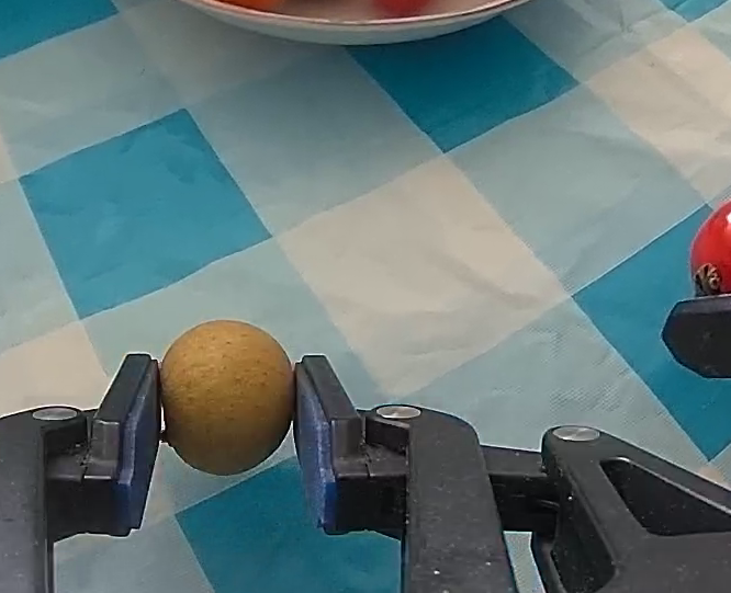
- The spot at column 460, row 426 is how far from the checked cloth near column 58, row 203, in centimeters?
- 14.7 cm
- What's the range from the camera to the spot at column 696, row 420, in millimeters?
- 186 mm
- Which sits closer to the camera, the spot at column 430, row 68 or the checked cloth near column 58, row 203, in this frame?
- the checked cloth near column 58, row 203
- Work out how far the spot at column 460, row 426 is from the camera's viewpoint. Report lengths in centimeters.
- 11.1 cm
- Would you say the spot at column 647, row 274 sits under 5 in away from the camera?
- no
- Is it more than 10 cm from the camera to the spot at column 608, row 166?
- yes
